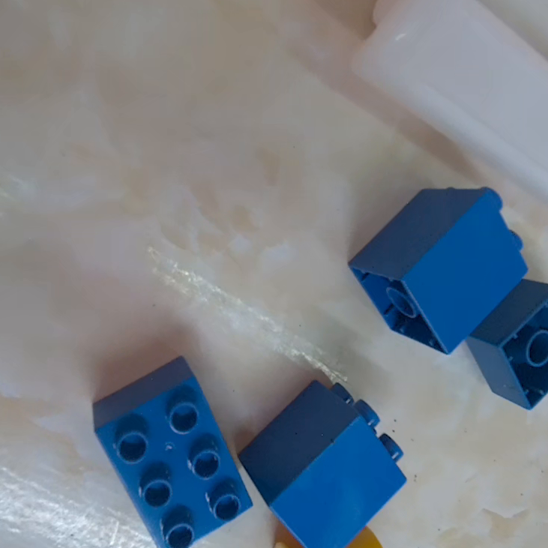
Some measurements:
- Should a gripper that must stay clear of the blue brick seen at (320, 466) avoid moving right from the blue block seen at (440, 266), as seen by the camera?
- No.
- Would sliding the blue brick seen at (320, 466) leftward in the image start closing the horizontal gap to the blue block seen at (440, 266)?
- No.
